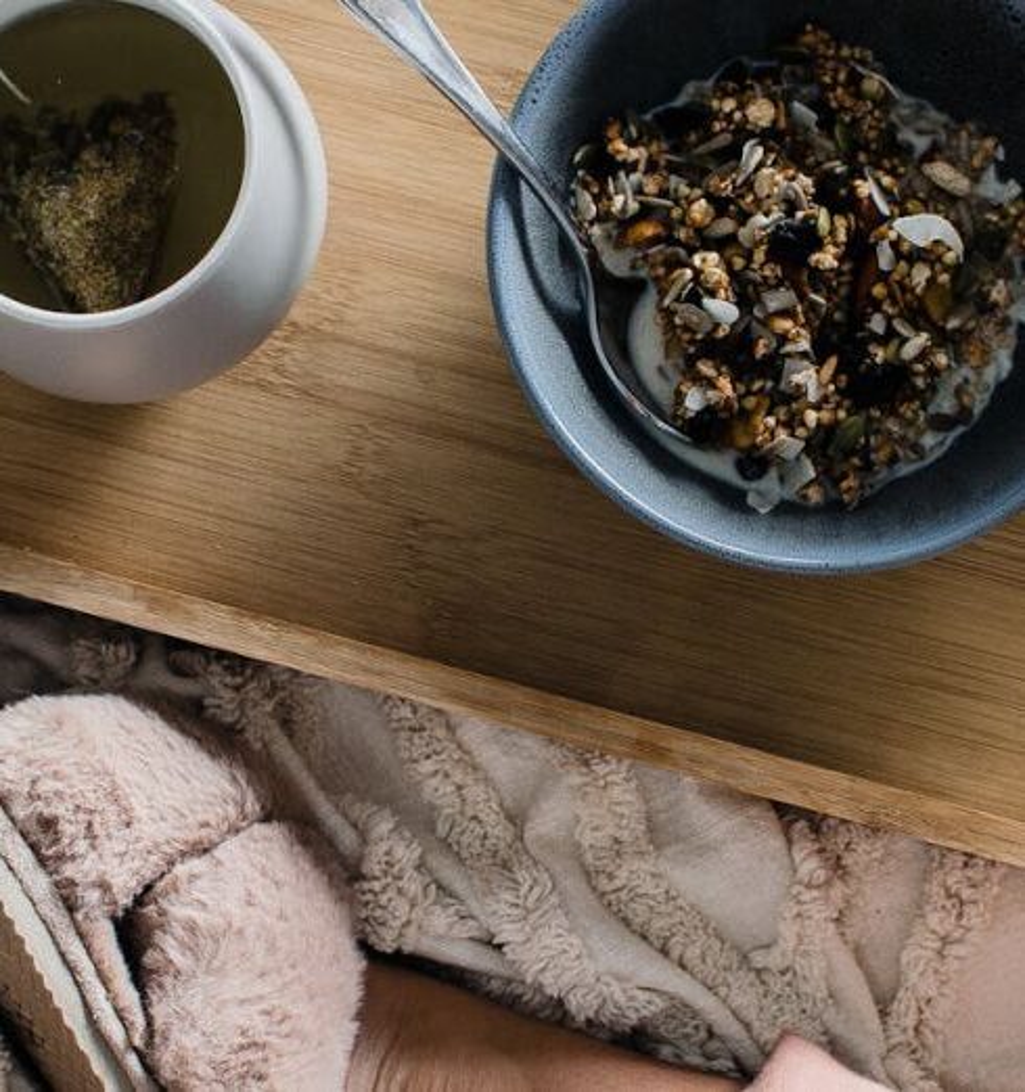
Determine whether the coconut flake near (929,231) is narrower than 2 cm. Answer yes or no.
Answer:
yes
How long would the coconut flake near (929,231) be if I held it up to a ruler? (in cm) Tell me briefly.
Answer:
The overall length of the coconut flake near (929,231) works out to 1.8 cm.
